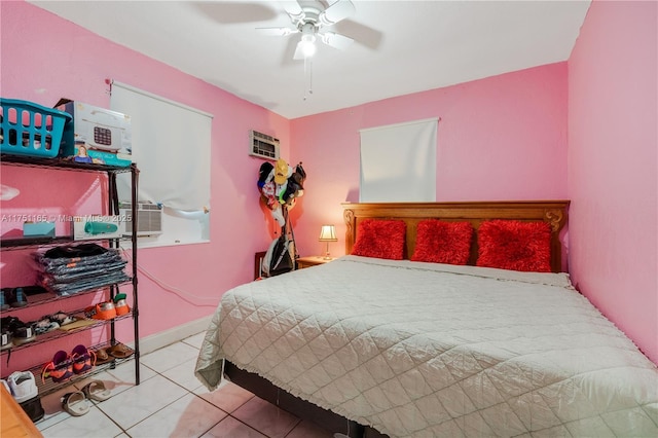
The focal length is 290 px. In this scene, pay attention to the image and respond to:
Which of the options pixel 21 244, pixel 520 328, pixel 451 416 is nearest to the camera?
pixel 451 416

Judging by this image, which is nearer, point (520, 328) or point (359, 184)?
point (520, 328)

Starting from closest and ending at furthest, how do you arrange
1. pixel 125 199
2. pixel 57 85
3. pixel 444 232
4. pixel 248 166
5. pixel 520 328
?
pixel 520 328
pixel 57 85
pixel 125 199
pixel 444 232
pixel 248 166

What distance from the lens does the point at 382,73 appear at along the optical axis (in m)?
2.68

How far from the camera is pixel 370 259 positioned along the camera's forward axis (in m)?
2.84

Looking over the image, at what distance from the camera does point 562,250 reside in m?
2.46

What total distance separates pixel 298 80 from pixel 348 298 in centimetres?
219

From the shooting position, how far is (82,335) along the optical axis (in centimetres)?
208

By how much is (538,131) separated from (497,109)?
40 cm

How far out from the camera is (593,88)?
1772mm

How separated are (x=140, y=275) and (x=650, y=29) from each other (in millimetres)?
3237

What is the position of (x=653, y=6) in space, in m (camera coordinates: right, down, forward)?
(1.17, -0.77, 1.05)

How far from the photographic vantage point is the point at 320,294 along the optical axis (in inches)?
64.9

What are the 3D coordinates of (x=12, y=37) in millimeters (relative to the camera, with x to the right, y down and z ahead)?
(-1872, -1075, 1730)

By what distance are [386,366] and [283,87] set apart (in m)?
2.75

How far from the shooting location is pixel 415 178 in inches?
123

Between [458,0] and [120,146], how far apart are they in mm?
2277

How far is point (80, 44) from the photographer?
6.60 ft

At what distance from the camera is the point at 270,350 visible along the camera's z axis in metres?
1.45

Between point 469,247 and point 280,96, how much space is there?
97.1 inches

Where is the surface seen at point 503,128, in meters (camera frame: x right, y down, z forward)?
(1.61, -0.84, 2.70)

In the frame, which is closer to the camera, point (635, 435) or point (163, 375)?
point (635, 435)
